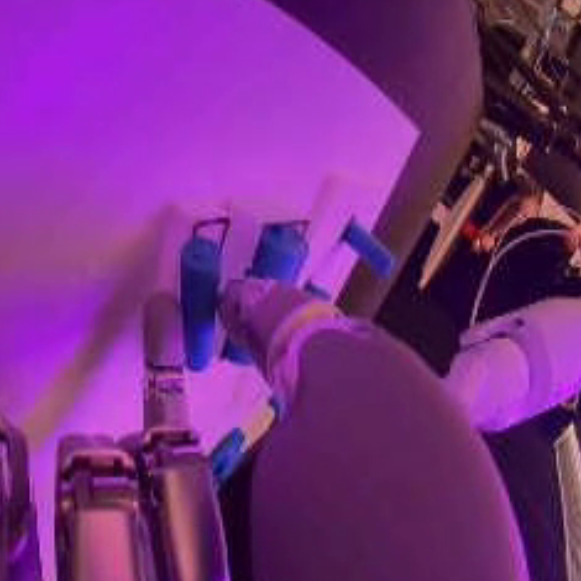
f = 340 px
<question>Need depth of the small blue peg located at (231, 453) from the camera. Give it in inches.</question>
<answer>12.7</answer>
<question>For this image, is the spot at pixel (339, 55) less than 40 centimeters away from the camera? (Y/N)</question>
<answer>Y</answer>
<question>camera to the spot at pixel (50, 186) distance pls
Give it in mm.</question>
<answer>74</answer>
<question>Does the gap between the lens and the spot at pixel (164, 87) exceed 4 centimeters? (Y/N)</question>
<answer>Y</answer>
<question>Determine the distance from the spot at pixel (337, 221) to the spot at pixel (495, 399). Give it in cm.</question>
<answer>28.0</answer>
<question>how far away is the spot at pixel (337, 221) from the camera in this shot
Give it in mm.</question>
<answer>256</answer>
